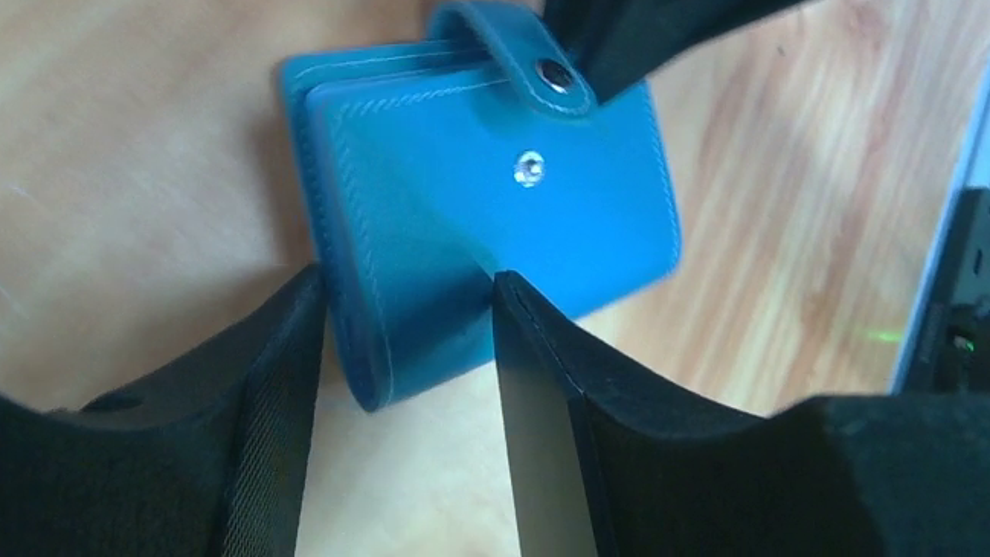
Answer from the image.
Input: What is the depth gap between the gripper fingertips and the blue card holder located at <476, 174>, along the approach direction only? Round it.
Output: 2 centimetres
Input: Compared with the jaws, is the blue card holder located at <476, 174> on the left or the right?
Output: right
